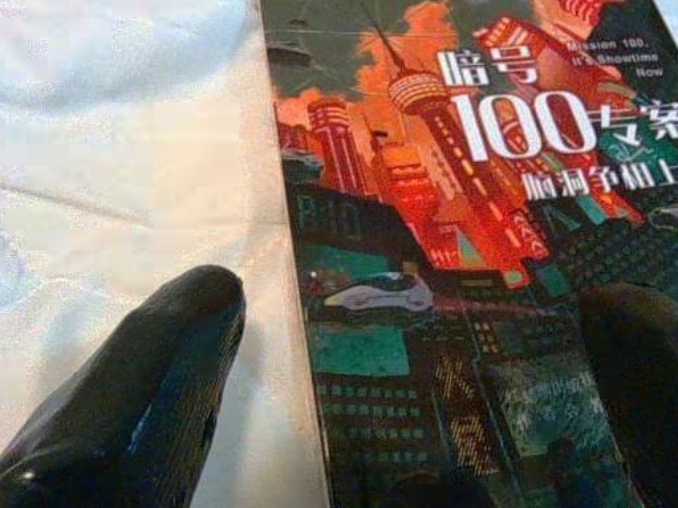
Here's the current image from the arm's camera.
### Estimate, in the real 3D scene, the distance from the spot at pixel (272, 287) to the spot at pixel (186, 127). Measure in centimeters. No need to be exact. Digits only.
5

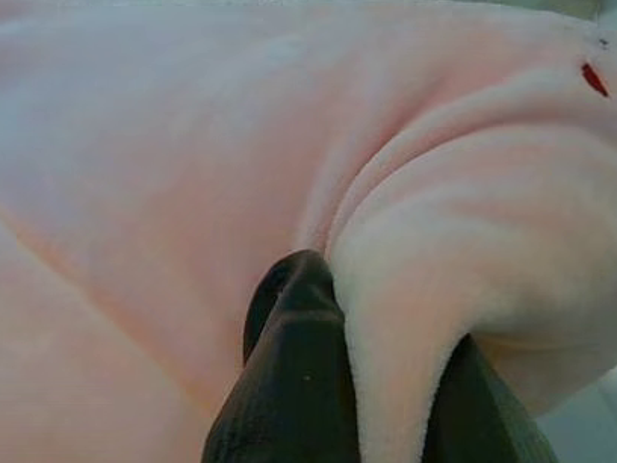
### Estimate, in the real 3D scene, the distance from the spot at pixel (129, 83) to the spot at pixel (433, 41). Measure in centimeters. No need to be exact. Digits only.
7

